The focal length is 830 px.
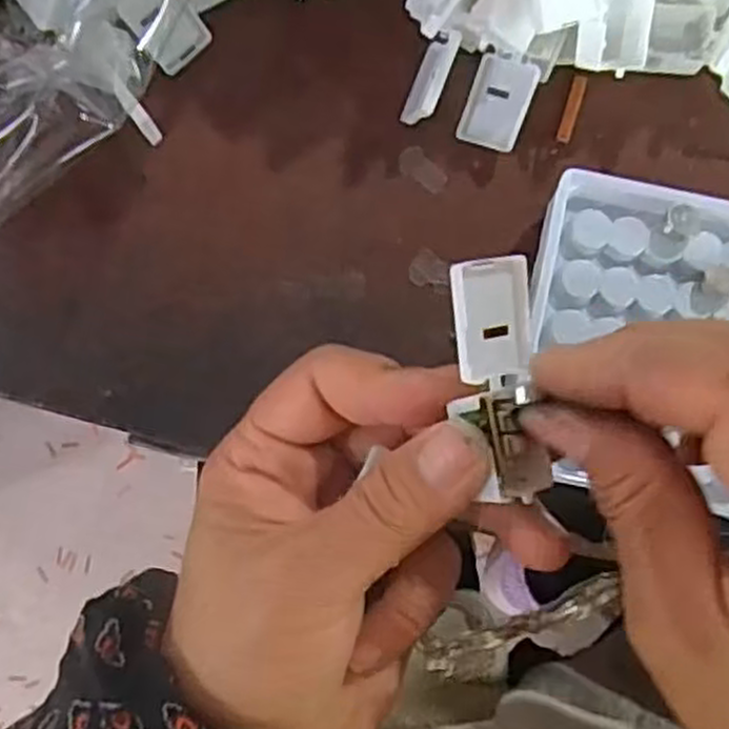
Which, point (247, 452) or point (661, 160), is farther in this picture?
point (661, 160)

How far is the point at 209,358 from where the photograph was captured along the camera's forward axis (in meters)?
0.279

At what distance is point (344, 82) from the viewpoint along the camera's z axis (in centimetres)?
28.6

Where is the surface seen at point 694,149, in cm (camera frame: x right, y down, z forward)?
(10.9, -7.0, 28.7)

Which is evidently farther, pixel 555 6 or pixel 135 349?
pixel 135 349

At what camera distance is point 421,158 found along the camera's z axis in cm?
28.4

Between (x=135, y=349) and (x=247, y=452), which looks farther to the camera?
(x=135, y=349)

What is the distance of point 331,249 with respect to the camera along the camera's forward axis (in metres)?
0.283

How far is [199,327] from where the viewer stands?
11.00 inches

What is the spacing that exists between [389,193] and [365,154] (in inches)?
0.61

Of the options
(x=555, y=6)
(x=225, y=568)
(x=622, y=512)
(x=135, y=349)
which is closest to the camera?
(x=622, y=512)

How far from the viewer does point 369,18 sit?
0.285 m

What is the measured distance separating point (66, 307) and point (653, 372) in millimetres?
194

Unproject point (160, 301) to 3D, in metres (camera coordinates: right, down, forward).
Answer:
(-0.069, -0.021, 0.279)

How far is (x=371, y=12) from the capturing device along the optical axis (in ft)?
0.936

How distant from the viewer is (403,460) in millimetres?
191

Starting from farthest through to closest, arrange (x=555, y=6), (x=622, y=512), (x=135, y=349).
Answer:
1. (x=135, y=349)
2. (x=555, y=6)
3. (x=622, y=512)

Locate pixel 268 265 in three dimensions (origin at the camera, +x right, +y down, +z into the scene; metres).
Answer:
(-0.033, -0.033, 0.281)

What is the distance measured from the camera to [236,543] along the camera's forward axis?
210 mm

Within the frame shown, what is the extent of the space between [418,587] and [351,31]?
0.608ft

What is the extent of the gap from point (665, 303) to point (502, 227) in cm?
5.8

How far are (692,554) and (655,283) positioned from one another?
0.113 m
